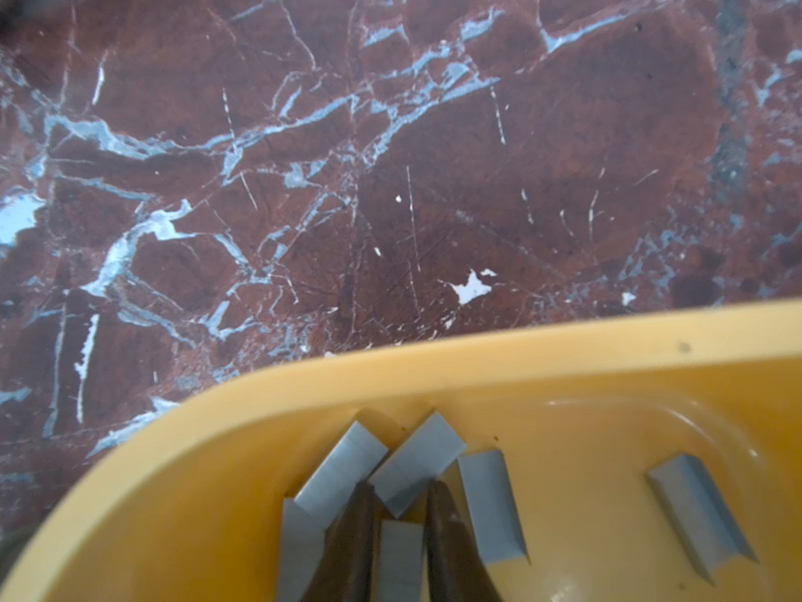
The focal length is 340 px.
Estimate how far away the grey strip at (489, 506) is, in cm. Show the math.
Actual size ≈ 1.4 cm
Edges: (469, 512), (514, 501)
Size in pixels = √((514 - 469)² + (512 - 501)²) = 46 px
Depth = focal length · actual size / size in pixels = 340 · 1.4 / 46 = 10.3 cm
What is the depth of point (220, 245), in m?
0.11
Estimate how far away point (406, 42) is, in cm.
12.4
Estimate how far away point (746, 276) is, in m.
0.11
